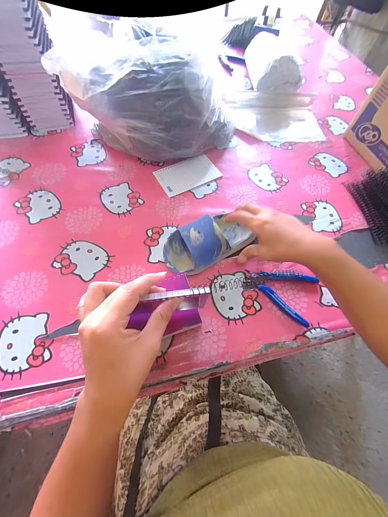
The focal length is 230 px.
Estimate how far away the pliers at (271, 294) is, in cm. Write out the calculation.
Edge pixels: (245, 276), (309, 327)
Physical size parallel to the image plane ≈ 13.5 cm
Size in the image = √((309 − 245)² + (327 − 276)²) = 82 px
Distance = focal length × physical size ÷ size in the image = 230 × 13.5 ÷ 82 = 37.9 cm
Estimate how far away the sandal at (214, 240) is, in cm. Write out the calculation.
Edge pixels: (166, 265), (242, 226)
Physical size parallel to the image plane ≈ 14.5 cm
Size in the image = √((242 − 166)² + (265 − 226)²) = 85 px
Distance = focal length × physical size ÷ size in the image = 230 × 14.5 ÷ 85 = 39.2 cm
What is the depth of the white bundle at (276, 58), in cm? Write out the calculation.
Edge pixels: (269, 32), (269, 93)
Physical size parallel to the image plane ≈ 16.9 cm
Size in the image = 93 − 32 = 61 px
Distance = focal length × physical size ÷ size in the image = 230 × 16.9 ÷ 61 = 63.7 cm
